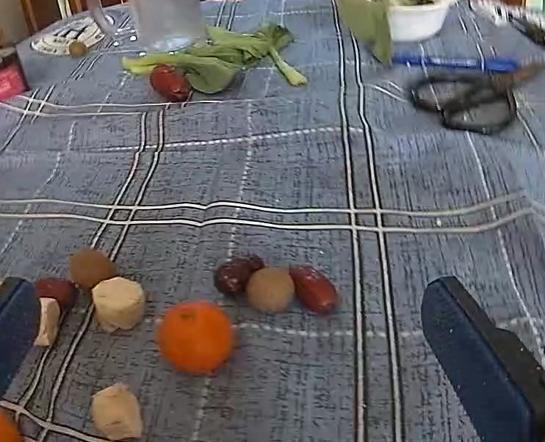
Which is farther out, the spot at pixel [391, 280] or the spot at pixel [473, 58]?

The spot at pixel [473, 58]

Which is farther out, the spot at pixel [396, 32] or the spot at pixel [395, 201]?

The spot at pixel [396, 32]

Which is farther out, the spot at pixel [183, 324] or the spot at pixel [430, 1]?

The spot at pixel [430, 1]

